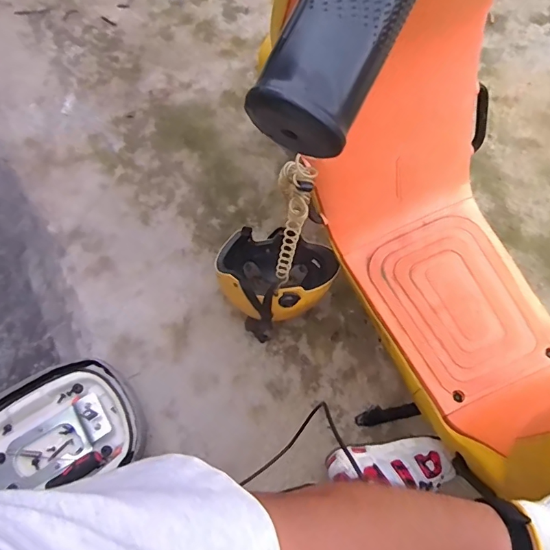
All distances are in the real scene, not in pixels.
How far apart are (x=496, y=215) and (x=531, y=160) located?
0.669ft

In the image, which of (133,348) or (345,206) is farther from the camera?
(133,348)

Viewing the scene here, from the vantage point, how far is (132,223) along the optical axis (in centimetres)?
115.4

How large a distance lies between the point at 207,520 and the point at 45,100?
136.5cm

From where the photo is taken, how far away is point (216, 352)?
99.6 cm

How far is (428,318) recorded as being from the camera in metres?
0.787

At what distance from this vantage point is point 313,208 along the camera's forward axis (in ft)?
2.651

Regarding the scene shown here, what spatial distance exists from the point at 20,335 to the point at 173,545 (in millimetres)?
958

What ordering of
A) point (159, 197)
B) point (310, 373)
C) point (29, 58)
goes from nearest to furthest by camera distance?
1. point (310, 373)
2. point (159, 197)
3. point (29, 58)

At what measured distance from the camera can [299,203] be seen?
1.529 feet

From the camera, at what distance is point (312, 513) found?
0.291m

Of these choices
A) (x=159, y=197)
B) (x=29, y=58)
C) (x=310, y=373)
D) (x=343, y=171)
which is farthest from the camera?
(x=29, y=58)

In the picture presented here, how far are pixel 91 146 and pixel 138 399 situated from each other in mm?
733

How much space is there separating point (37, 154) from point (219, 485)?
1208mm

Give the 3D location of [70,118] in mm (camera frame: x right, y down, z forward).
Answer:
(-579, -443, 1273)

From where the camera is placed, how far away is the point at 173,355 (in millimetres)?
1005

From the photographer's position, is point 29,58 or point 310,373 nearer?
point 310,373

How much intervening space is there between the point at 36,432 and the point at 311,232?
2.492 feet

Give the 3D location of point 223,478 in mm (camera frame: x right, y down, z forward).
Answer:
(-35, 139, 307)

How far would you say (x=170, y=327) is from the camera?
3.409 ft

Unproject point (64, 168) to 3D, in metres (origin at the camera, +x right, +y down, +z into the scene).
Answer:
(-0.567, -0.288, 1.210)

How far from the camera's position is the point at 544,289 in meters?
1.080

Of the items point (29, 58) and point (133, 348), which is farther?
point (29, 58)
